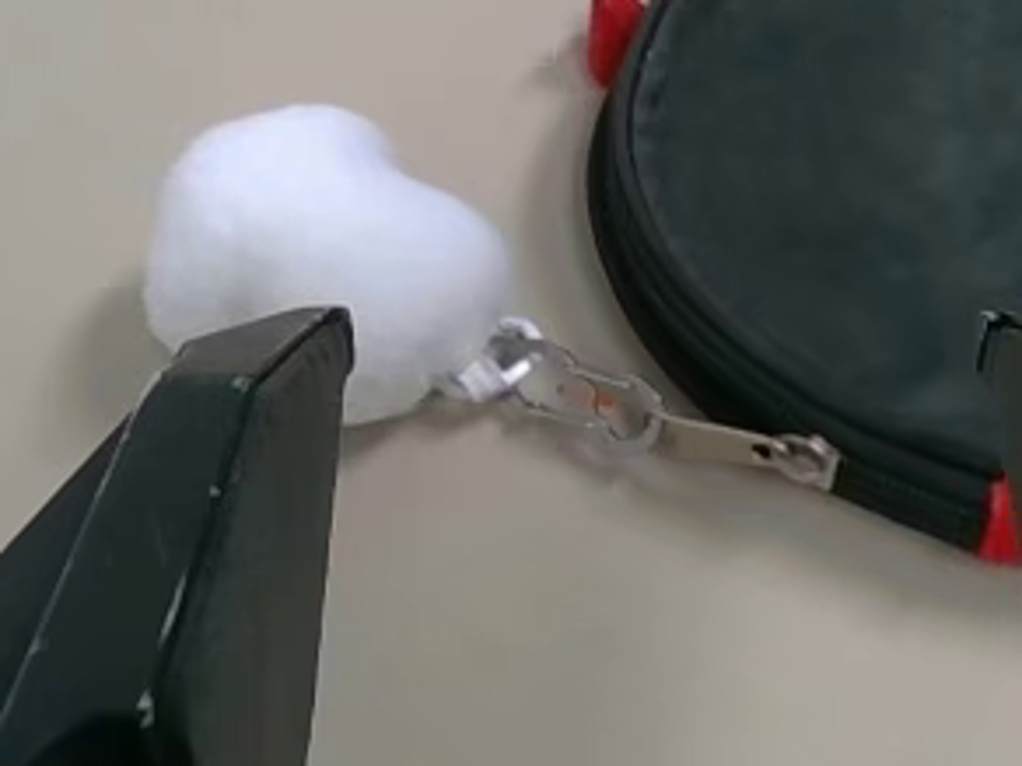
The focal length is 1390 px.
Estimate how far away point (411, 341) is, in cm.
20.2
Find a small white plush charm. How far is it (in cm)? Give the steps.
Position in the image: (285, 211)
Edges: (161, 189), (495, 326)
Size in pixels = √((495 - 161)² + (326 - 189)²) = 361 px
Real size ≈ 5.4 cm
Distance = focal length × real size / size in pixels = 1390 × 5.4 / 361 = 20.8 cm
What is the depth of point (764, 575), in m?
0.192
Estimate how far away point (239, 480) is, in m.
0.070
